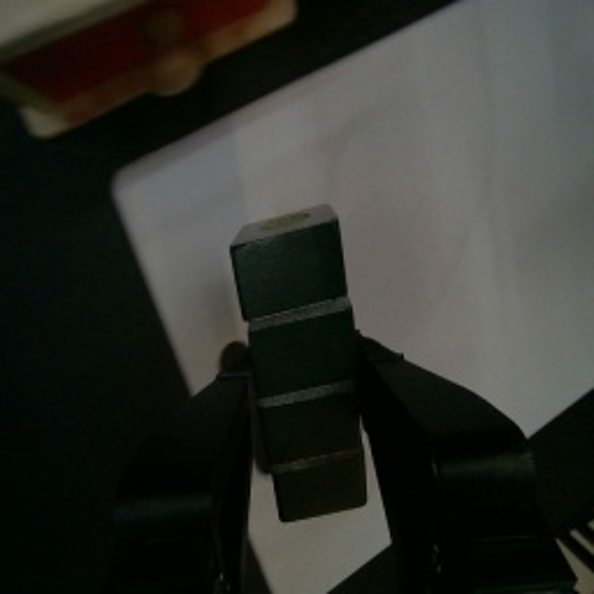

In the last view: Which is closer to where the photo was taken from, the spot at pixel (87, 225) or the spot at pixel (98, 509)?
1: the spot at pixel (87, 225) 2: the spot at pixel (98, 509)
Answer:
1: the spot at pixel (87, 225)
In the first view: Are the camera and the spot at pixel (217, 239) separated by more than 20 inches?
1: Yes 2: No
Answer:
2: No
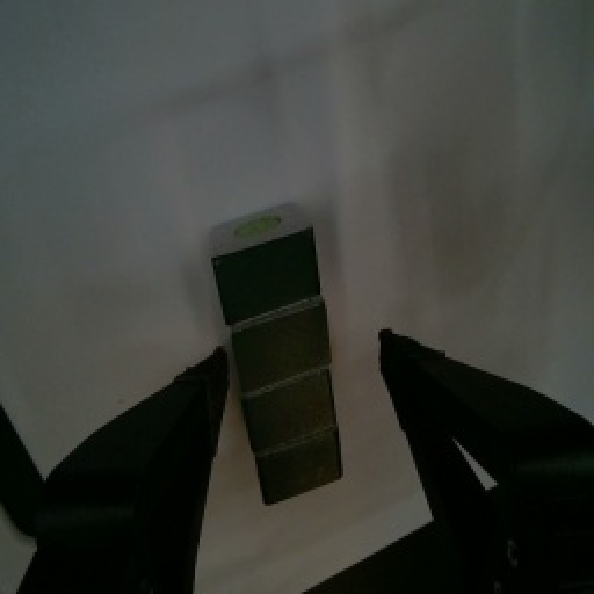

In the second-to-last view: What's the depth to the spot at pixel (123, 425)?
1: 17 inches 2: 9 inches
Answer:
2: 9 inches
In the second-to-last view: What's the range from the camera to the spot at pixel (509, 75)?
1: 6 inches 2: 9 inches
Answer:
2: 9 inches
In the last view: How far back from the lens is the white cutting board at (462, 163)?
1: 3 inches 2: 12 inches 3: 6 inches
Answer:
3: 6 inches
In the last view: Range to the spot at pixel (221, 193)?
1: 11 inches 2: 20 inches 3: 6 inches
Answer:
3: 6 inches
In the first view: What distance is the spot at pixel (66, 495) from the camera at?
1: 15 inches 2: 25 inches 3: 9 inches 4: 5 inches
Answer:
3: 9 inches
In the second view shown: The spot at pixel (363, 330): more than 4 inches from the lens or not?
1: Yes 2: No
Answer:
1: Yes
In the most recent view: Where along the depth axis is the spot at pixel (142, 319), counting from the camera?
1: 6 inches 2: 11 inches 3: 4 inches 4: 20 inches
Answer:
1: 6 inches
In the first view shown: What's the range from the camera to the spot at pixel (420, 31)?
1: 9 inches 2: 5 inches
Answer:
1: 9 inches
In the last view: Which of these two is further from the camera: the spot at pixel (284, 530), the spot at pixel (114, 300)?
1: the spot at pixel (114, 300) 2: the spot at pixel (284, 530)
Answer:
2: the spot at pixel (284, 530)
